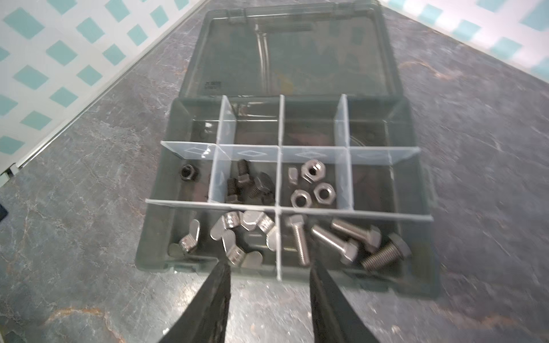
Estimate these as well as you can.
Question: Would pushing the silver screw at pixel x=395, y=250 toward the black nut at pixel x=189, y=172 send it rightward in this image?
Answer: No.

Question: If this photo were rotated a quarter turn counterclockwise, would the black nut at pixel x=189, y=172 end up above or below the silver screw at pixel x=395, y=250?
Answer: Below.

